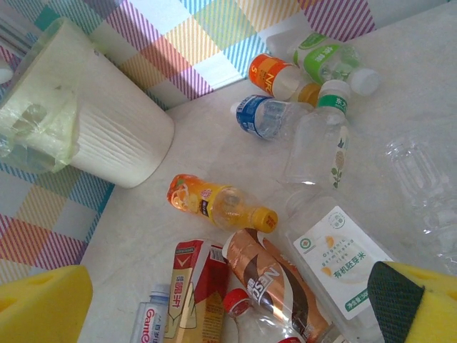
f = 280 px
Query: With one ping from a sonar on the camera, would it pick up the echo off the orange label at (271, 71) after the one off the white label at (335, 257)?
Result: yes
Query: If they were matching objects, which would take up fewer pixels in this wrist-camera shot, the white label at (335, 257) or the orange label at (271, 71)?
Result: the orange label
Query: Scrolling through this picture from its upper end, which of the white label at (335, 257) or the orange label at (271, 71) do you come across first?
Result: the orange label
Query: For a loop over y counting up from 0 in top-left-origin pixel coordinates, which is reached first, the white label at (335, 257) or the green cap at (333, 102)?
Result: the green cap
